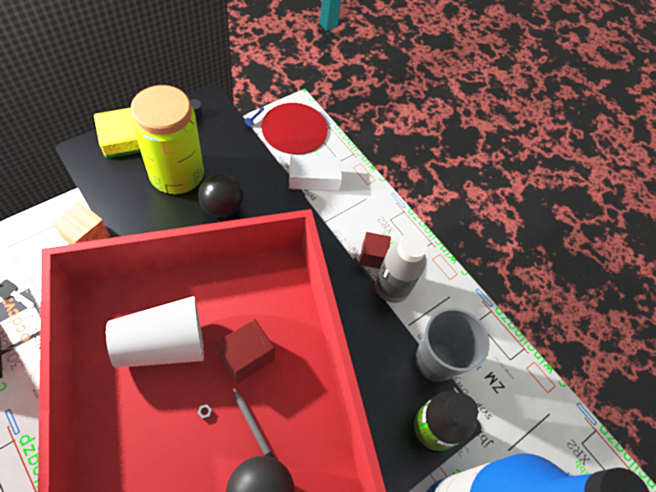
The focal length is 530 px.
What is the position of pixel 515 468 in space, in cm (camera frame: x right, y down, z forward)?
(13.8, 16.4, 38.9)

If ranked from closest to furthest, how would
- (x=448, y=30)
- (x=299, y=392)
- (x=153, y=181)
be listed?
(x=299, y=392), (x=153, y=181), (x=448, y=30)

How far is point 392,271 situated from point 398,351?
0.10 metres

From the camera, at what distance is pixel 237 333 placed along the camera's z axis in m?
0.57

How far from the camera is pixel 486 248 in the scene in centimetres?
153.2

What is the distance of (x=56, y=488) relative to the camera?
0.48 meters

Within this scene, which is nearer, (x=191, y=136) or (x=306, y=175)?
(x=191, y=136)

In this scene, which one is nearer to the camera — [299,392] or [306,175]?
[299,392]

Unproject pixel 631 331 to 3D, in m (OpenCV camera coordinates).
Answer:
(0.836, 0.236, 1.450)

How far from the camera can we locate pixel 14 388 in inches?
22.44

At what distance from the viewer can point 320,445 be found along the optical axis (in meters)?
0.57

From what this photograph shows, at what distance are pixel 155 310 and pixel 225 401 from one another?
12.6 centimetres

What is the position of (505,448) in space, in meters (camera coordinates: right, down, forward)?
(0.200, 0.228, 0.595)

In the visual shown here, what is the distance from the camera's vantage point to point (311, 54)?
1.85 metres

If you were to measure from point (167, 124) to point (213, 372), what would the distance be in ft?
0.94

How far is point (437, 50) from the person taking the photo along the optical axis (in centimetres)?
192.7

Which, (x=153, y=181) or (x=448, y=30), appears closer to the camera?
(x=153, y=181)

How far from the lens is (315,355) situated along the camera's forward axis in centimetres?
61.8

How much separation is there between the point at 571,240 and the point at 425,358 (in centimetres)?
118.4

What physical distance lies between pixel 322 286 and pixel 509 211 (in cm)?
116.9

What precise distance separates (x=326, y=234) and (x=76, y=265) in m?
0.30

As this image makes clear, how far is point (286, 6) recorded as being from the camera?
1955 mm

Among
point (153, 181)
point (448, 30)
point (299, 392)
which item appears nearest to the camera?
point (299, 392)
